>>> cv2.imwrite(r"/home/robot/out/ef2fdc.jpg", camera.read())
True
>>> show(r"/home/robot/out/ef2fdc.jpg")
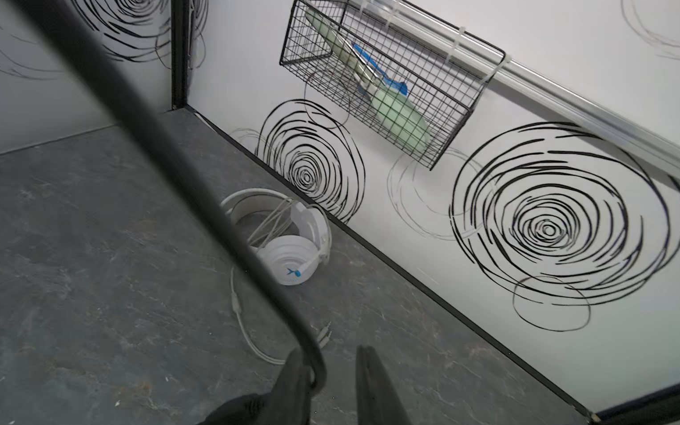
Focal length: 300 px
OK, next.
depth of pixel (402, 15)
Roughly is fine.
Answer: 18 inches.
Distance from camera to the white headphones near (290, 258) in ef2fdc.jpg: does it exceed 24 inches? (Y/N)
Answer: N.
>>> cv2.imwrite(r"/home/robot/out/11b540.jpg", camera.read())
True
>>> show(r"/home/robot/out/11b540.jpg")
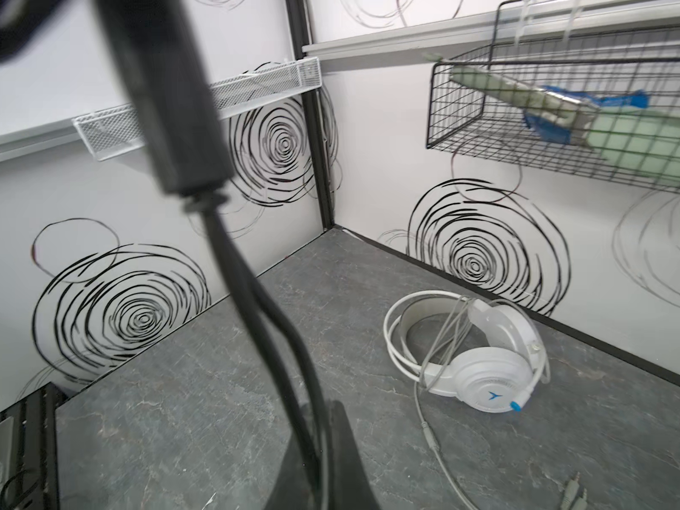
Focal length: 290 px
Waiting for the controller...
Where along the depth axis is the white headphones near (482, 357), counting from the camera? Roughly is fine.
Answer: 15 inches.
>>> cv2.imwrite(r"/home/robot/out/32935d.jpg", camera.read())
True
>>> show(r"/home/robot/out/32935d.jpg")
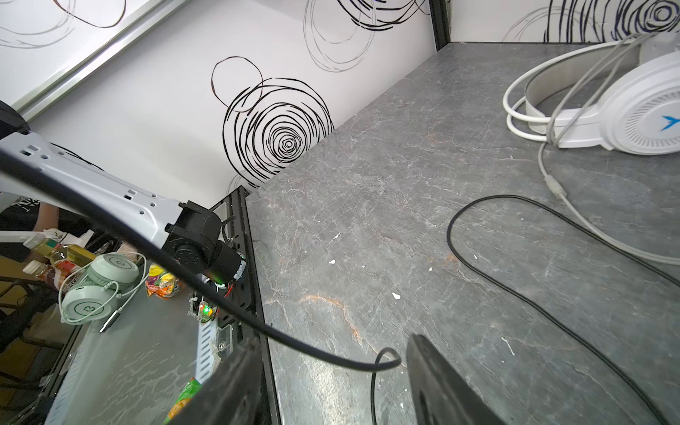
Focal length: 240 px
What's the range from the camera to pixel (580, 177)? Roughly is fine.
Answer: 11 inches.
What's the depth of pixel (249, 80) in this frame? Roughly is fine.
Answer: 24 inches.
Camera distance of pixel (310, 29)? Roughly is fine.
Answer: 23 inches.
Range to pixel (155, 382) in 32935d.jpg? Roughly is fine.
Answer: 15 inches.
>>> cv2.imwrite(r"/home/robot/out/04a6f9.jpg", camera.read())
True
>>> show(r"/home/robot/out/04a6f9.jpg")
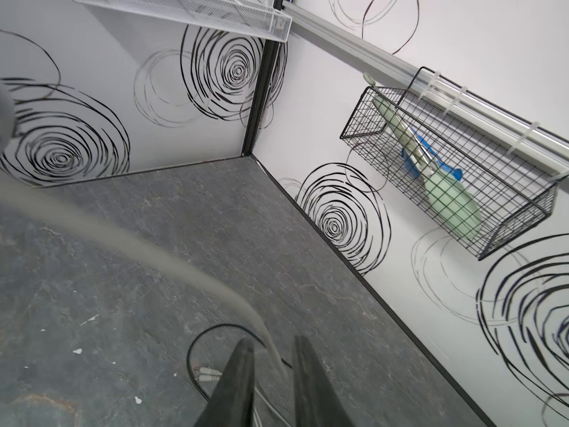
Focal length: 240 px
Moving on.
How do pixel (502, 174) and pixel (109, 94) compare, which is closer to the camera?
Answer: Pixel (502, 174).
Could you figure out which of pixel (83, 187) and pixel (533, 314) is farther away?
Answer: Pixel (83, 187).
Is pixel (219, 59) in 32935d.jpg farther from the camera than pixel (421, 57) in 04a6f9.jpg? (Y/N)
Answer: Y.
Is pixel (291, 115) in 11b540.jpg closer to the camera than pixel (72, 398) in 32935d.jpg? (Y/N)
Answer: N.
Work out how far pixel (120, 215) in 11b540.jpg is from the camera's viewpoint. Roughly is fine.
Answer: 20 inches.
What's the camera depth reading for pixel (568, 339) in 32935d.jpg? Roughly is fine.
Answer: 8 inches.
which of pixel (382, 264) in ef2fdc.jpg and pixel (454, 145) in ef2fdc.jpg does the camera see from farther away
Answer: Pixel (382, 264) in ef2fdc.jpg.
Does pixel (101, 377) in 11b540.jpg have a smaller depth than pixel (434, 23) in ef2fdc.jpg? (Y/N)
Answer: N.
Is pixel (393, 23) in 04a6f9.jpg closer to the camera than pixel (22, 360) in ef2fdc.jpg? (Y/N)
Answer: N.
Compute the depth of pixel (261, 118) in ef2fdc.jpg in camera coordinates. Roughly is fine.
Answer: 29 inches.
